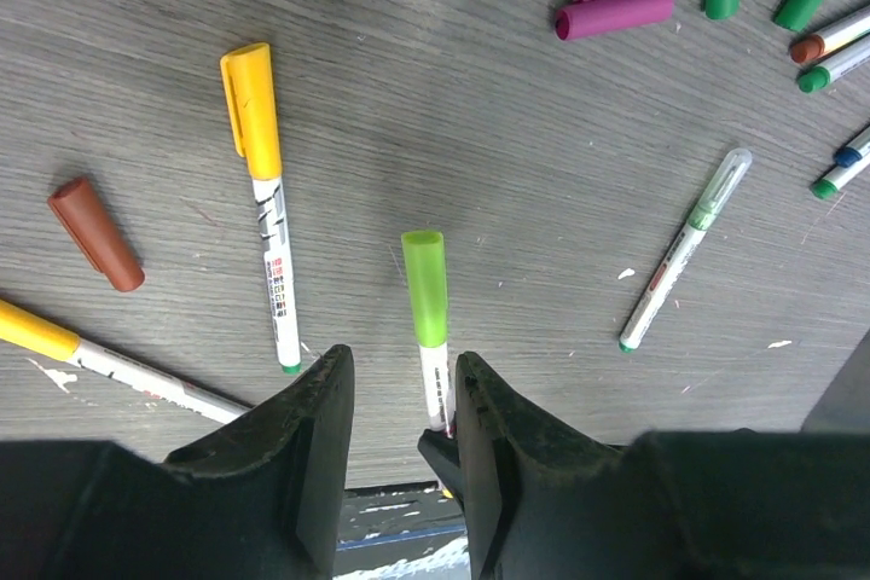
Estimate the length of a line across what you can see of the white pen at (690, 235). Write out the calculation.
Actual size: about 13.2 cm
Edge pixels: (621, 348), (744, 149)
Apparent size = sqrt((744 - 621)^2 + (348 - 149)^2) = 234 px
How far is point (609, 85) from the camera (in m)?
0.210
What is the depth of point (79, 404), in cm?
22.1
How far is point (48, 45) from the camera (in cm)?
14.0
